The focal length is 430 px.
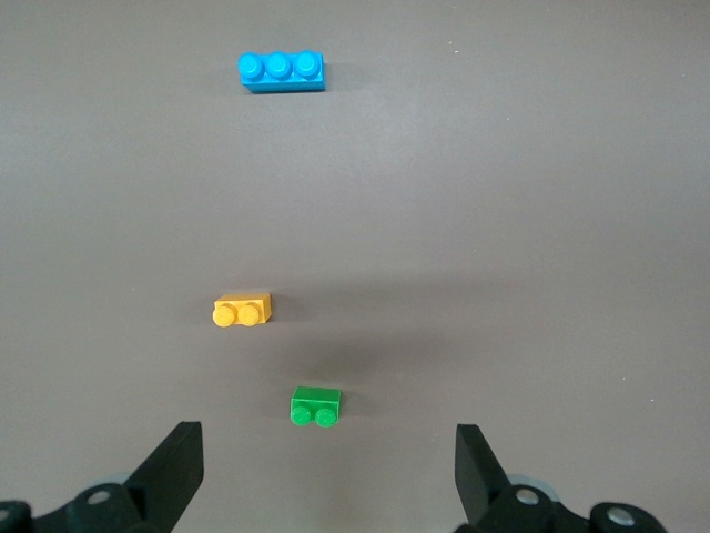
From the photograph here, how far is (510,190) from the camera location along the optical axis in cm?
54.3

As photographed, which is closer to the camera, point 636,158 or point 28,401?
point 636,158

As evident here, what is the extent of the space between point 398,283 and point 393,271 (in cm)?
1.8

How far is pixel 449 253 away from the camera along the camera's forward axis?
0.56m

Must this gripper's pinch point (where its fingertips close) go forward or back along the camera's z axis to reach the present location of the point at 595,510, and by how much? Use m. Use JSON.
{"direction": "back", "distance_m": 0.046}

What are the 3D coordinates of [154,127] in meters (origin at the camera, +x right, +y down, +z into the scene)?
(-0.256, -0.181, 0.537)

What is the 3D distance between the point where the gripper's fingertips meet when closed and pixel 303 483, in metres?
0.53

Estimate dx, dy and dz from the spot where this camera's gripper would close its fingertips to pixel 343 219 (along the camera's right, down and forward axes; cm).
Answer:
(-0.9, -12.9, 38.9)

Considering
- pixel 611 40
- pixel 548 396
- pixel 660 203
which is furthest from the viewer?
pixel 548 396

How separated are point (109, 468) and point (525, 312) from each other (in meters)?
0.63

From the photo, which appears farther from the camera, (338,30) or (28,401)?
(28,401)

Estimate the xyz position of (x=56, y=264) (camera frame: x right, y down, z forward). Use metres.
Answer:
(-0.405, -0.009, 0.570)

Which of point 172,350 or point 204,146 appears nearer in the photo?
point 204,146

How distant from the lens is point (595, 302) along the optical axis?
1.857 feet

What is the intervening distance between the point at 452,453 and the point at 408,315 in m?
0.21

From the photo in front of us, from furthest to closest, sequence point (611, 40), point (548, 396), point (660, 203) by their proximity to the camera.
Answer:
point (548, 396), point (660, 203), point (611, 40)

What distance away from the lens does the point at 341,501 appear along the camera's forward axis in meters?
0.63

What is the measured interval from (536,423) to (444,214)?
321mm

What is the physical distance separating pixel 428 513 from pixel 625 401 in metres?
0.32

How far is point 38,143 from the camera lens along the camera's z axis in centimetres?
54.2

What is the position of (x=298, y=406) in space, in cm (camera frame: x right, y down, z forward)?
(-7.7, 17.6, 55.7)

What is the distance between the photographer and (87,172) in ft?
1.80

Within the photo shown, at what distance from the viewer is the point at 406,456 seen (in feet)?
2.01

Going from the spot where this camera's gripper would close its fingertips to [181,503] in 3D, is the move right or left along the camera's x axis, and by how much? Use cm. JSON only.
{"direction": "left", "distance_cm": 5.4}

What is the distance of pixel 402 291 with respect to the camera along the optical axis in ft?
1.86

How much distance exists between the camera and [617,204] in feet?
1.78

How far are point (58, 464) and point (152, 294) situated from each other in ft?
1.00
